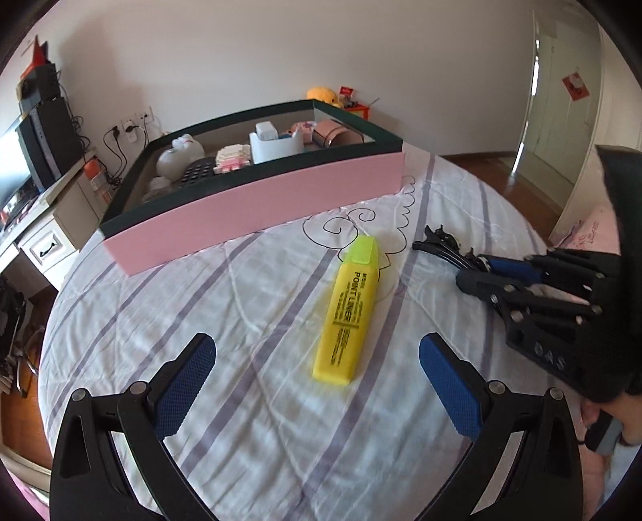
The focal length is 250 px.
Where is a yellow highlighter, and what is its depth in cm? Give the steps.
Location: (346, 322)
Edges: (330, 304), (370, 315)
Span in the image = √((370 - 330)² + (315 - 304)²) = 41 px
Physical span ≈ 2.4 cm
Distance = focal length × physical span / span in the image = 250 × 2.4 / 41 = 14.6 cm
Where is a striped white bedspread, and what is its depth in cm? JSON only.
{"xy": [268, 442], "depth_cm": 9.9}
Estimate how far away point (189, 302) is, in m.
0.16
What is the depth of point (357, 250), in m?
0.17
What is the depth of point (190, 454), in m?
0.09
